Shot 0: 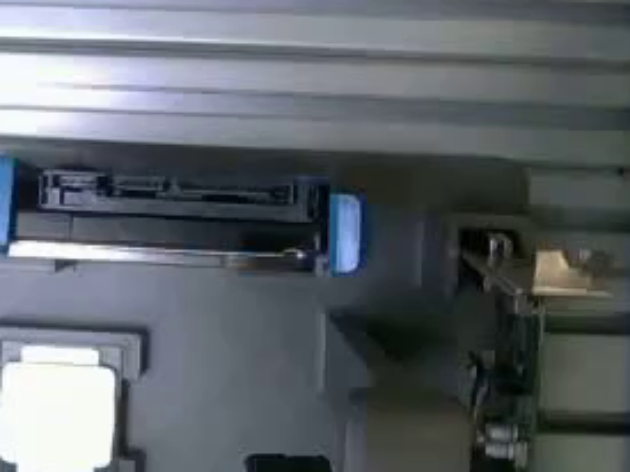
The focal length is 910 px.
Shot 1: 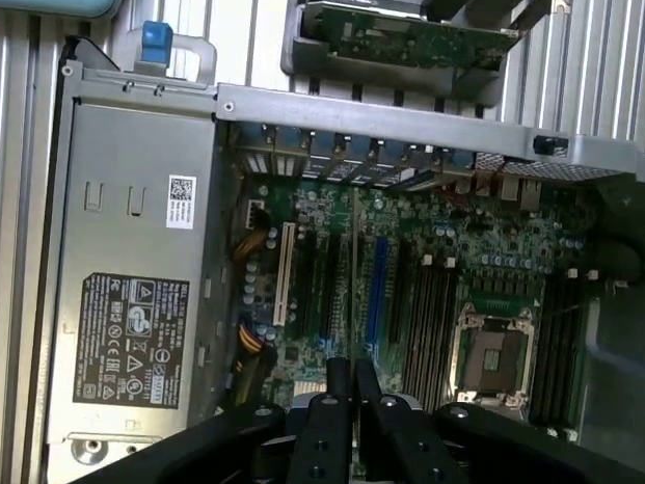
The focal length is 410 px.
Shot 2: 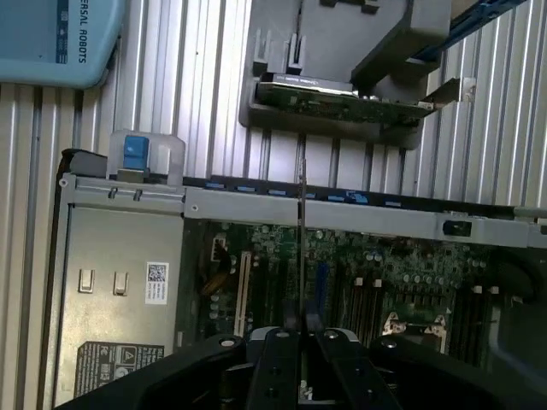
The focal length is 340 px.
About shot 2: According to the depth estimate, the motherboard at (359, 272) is three hundred sixty-four millimetres from the camera.
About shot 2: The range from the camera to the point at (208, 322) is three hundred fifty millimetres.
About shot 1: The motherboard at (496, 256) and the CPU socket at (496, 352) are eighty-eight millimetres apart.
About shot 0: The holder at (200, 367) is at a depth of three hundred forty-two millimetres.
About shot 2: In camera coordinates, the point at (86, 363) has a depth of one hundred ninety-eight millimetres.
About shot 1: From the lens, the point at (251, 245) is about two hundred eighty-one millimetres away.
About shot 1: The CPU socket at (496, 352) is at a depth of three hundred seventy-two millimetres.
